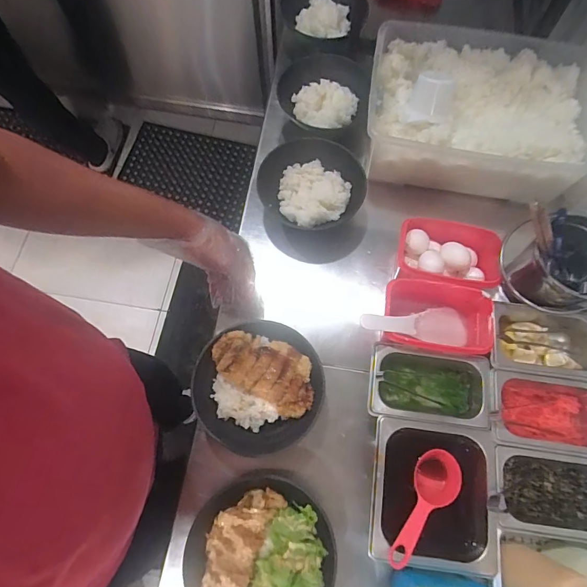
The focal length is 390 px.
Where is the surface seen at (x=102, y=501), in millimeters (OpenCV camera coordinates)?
(-151, 165, 312)

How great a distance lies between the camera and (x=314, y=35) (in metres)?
0.779

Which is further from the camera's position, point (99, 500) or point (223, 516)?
point (223, 516)

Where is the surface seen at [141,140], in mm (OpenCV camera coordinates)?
(-645, -650, 1681)

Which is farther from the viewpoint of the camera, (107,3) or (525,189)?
(107,3)

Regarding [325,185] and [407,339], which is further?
[325,185]

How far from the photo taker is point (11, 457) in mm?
243

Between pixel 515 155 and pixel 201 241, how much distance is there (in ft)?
1.673

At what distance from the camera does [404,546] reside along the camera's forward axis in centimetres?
47.5

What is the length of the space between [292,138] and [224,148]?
106.4 centimetres

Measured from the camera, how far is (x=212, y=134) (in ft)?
5.654

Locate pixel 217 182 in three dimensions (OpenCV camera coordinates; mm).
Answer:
(-326, -479, 1693)

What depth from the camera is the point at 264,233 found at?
701mm

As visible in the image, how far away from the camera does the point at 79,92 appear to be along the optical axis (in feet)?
5.061

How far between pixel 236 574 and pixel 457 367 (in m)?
0.405

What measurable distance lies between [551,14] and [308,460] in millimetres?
888

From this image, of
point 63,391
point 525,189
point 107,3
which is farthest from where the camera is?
point 107,3

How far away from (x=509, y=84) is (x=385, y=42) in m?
0.239

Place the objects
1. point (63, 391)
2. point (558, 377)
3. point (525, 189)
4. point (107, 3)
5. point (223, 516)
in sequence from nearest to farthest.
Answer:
point (63, 391), point (223, 516), point (558, 377), point (525, 189), point (107, 3)

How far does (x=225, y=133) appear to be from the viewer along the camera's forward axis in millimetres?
1702

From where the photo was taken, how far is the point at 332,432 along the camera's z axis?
0.602 m

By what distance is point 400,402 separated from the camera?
0.587 m

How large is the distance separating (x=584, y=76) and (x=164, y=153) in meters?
1.476
